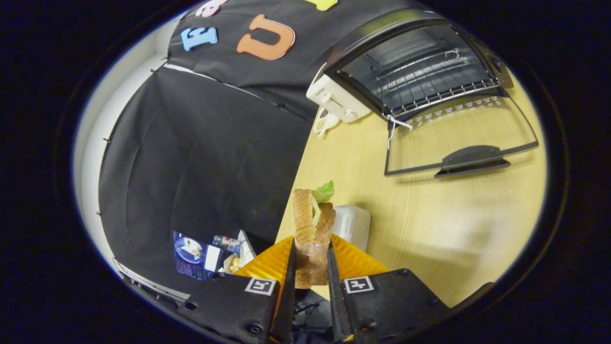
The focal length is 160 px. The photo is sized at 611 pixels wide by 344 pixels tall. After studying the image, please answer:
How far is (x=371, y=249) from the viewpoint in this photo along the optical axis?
20.3 centimetres

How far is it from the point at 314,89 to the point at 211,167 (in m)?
0.745

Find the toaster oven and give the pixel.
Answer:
(411, 66)

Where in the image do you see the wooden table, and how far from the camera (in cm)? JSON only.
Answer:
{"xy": [436, 215], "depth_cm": 14.9}

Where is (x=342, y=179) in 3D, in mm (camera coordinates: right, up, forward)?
(83, -19, 354)

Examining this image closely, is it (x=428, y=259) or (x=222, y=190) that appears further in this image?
(x=222, y=190)

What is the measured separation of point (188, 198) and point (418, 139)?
1.039m

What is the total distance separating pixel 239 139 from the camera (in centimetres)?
86.6

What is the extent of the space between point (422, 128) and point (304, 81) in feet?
2.236

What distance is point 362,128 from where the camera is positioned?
1.275 ft

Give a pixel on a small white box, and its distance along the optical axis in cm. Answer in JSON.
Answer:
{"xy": [351, 224], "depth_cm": 21.0}

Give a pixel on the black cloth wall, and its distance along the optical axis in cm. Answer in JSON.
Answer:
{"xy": [199, 155], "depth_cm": 77.8}

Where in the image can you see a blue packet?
[191,255]

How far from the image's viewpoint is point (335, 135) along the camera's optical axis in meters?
0.490

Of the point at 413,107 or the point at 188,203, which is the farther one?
the point at 188,203

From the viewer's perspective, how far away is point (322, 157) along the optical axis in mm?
491

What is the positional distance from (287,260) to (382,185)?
21.8 cm

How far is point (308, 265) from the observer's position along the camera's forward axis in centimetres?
10.7

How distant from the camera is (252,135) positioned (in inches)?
35.08

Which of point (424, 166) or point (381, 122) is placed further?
point (381, 122)

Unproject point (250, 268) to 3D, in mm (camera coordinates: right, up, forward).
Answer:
(-36, -71, 83)

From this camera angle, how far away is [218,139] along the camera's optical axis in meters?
0.819
